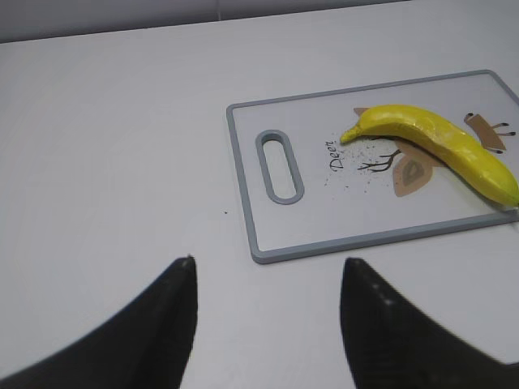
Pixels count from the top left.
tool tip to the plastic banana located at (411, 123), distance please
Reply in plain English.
It's 34.8 cm.
